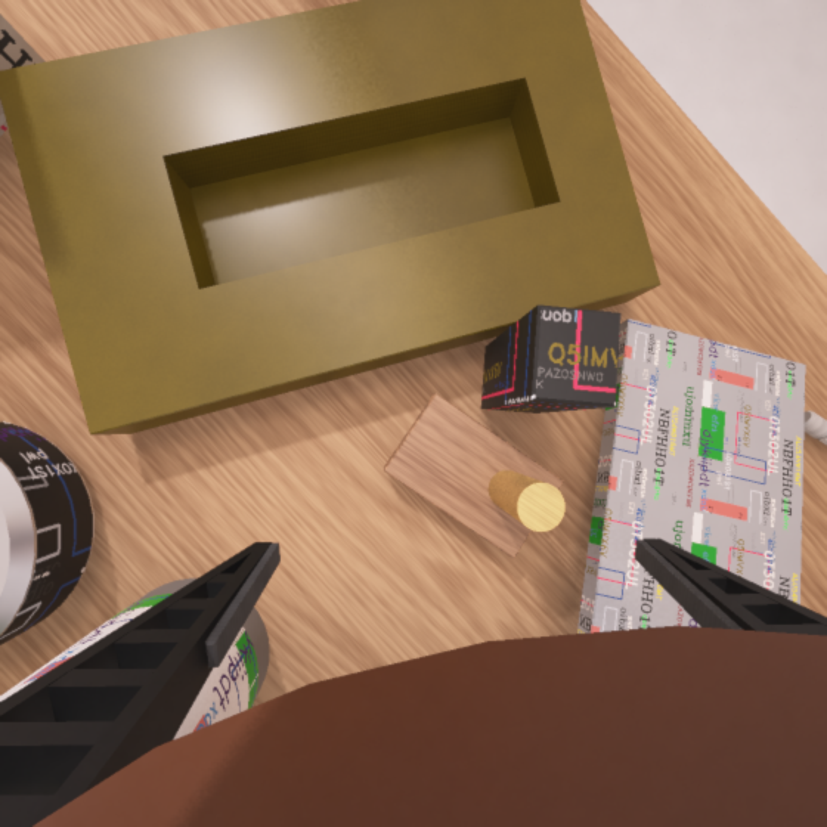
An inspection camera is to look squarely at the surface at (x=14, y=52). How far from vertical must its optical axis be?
90°

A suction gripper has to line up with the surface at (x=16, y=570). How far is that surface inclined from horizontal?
45°

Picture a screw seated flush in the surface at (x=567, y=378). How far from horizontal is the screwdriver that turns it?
90°

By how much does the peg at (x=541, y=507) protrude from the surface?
35 millimeters

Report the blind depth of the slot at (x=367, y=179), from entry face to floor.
20 millimeters

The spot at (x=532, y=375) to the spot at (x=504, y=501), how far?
46 millimeters

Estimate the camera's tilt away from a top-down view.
4°

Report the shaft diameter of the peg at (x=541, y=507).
15 millimeters

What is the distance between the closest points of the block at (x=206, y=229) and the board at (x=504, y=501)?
17 millimeters

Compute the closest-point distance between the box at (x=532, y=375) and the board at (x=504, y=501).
7 millimeters

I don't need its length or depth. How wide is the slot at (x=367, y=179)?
50 millimeters

